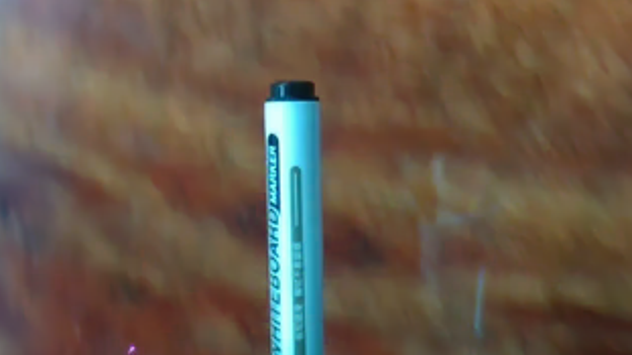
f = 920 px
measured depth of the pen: 0.16 m
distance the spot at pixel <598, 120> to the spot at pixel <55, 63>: 0.24 m
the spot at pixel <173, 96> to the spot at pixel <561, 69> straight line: 0.17 m
